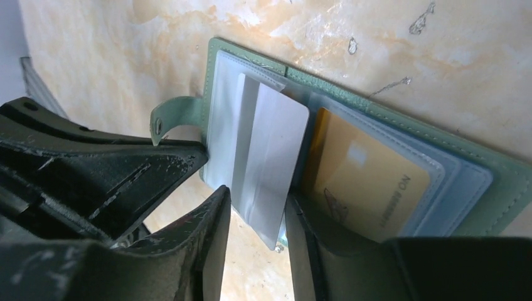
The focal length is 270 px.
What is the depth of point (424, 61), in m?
0.096
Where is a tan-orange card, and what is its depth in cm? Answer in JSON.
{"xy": [364, 184], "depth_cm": 11.6}
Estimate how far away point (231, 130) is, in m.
0.161
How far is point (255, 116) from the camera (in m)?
0.143
